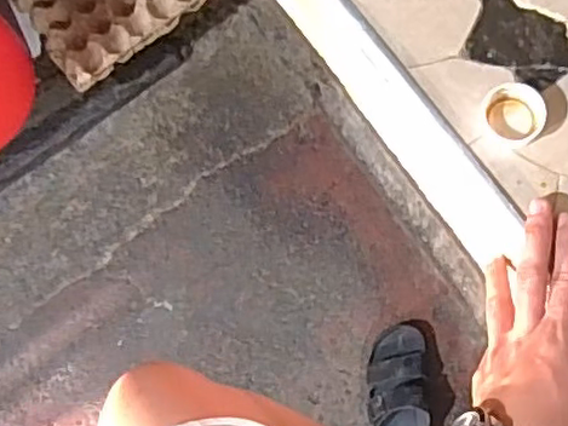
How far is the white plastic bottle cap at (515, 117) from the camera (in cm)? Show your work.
Endpoints: (482, 111), (548, 111)
Actual size ≈ 4.3 cm
Apparent size = 548 − 482 = 66 px
Focal length ≈ 750 px
Distance = focal length × actual size ÷ apparent size = 750 × 4.3 ÷ 66 = 48.9 cm
